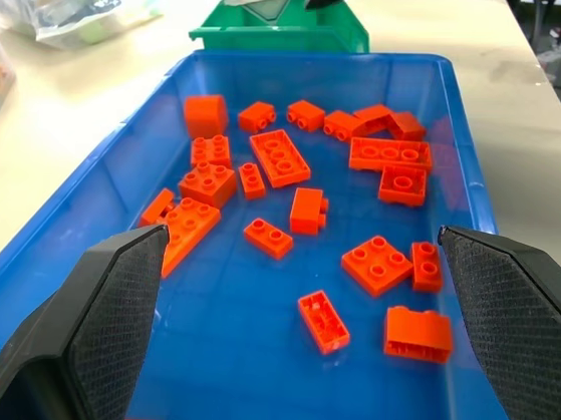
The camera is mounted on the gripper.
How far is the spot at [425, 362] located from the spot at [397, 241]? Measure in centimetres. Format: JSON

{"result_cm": 7.9}

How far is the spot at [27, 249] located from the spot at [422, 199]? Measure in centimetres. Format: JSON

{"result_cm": 23.0}

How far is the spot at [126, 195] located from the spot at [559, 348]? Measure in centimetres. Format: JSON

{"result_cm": 25.2}

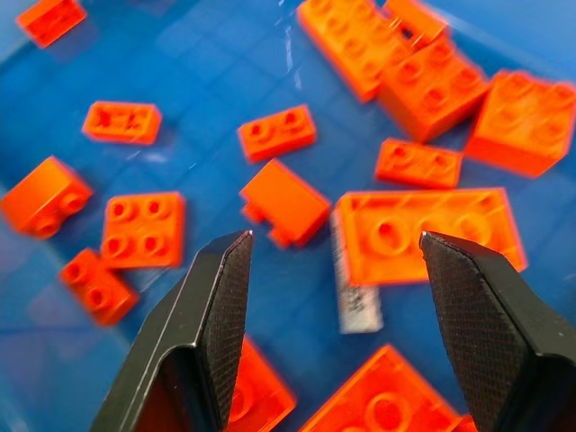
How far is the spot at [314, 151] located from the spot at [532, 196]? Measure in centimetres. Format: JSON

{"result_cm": 9.2}

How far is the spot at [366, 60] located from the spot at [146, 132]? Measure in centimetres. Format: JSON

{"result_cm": 10.9}

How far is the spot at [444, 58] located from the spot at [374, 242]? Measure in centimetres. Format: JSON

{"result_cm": 9.0}

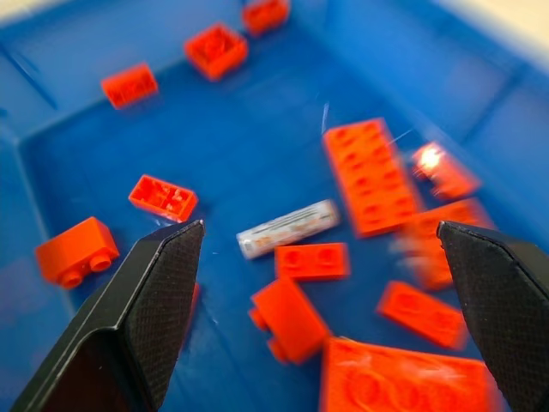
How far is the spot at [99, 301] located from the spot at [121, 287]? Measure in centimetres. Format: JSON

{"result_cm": 0.4}

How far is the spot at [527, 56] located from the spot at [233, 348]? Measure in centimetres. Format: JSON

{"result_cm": 17.0}

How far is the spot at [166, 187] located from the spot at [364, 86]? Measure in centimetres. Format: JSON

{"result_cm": 13.6}

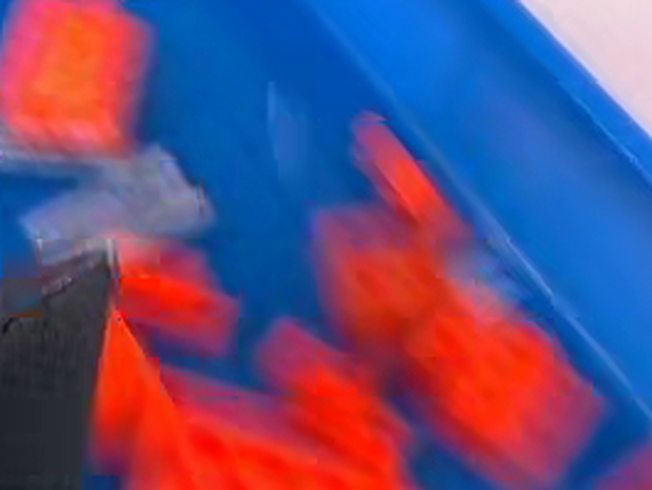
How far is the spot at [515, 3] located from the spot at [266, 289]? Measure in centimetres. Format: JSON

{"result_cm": 10.1}

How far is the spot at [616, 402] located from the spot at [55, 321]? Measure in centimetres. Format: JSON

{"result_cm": 18.5}

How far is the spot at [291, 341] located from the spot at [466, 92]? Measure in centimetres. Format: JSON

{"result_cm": 8.8}

